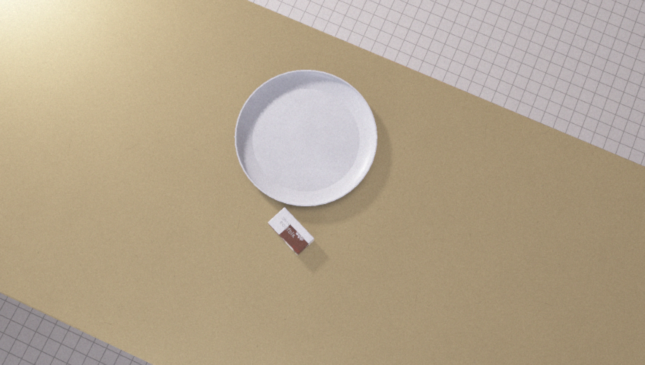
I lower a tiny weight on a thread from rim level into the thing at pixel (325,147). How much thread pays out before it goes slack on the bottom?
about 1.5 centimetres

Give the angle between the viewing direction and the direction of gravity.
about 14°

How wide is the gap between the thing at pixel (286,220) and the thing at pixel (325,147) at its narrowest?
about 0.6 centimetres

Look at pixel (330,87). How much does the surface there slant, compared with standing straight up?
about 70°

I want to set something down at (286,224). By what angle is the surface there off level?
about 0°

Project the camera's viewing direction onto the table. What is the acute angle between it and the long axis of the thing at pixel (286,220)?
about 47°

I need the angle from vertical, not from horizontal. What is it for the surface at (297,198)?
about 67°

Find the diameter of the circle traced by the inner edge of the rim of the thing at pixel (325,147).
about 20.5 centimetres

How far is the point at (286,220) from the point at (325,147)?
about 12.8 centimetres

